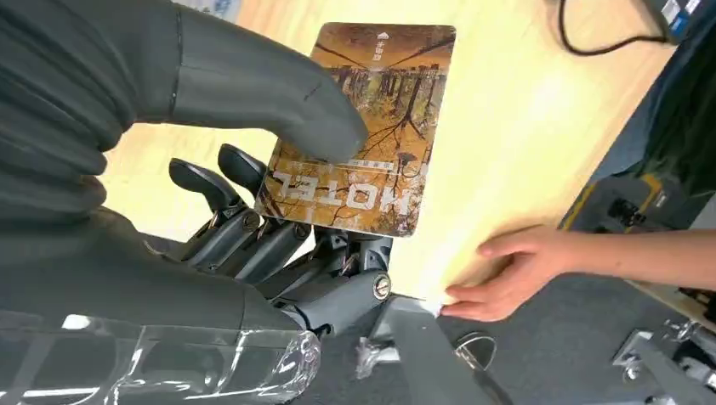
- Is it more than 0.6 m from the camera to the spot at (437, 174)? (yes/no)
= no
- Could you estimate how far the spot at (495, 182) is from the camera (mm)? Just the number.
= 363
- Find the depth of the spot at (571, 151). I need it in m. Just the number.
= 0.392
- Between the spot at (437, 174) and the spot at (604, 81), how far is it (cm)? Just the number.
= 20.9
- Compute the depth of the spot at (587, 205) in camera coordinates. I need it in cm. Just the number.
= 172.9
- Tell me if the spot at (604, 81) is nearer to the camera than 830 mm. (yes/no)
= yes
